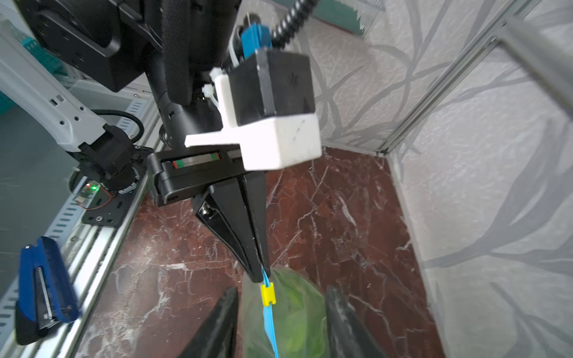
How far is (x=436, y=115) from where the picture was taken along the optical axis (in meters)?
0.582

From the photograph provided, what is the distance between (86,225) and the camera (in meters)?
0.407

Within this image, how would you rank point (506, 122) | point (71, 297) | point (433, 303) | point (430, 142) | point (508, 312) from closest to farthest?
point (71, 297)
point (508, 312)
point (506, 122)
point (433, 303)
point (430, 142)

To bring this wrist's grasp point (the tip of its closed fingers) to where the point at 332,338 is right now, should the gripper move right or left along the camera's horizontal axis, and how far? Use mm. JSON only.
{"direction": "right", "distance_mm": 21}

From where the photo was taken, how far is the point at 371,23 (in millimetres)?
467

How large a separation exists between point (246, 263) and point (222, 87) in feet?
0.392

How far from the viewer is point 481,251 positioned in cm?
43.2

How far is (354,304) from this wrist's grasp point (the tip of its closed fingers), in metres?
0.441

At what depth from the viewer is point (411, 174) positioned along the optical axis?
0.644m

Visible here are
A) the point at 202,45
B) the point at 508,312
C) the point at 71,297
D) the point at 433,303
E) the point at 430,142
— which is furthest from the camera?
the point at 430,142

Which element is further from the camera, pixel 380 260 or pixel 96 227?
pixel 380 260

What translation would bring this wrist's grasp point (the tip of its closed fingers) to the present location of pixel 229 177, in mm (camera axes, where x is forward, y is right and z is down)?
(50, -37, -53)

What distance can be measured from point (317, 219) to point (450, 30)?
1.717 ft

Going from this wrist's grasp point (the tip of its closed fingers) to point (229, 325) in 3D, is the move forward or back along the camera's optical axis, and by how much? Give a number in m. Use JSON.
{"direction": "back", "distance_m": 0.018}

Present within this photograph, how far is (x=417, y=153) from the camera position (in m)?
0.632

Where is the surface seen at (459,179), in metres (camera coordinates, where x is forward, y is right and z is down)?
(0.499, 0.445, -0.004)

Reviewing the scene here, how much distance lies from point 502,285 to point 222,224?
0.552m

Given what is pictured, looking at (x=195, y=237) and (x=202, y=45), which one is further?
(x=195, y=237)

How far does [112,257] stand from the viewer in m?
0.394

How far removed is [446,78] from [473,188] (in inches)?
11.19

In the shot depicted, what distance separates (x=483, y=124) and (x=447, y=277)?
34.9cm

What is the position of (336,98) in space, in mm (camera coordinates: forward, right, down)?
(628, 177, -238)

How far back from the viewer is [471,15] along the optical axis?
44.4 centimetres

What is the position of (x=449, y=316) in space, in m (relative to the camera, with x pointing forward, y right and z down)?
(0.472, 0.400, 0.297)

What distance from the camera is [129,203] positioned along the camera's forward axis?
44.2cm

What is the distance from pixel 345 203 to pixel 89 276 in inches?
23.18

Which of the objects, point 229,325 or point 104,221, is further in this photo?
point 104,221
